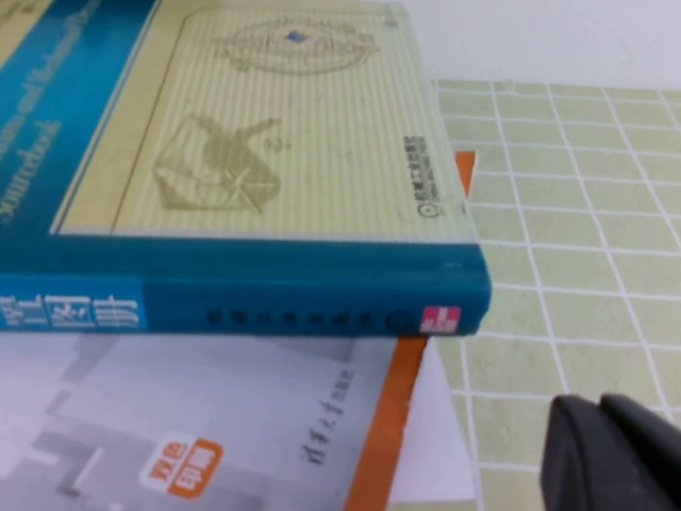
How far into the scene is point (650, 203), counting from the camera? Spell it out. Forty-seven centimetres
Tell me if point (436, 21) is farther away than point (644, 269). Yes
Tell me which of point (477, 176) and point (612, 297) sits nearer to the lens. Point (612, 297)
Tell me the distance from the viewpoint to point (478, 431). Spell it out. Thirty-three centimetres
Depth reading at point (527, 174)? Spell it out. Forty-nine centimetres
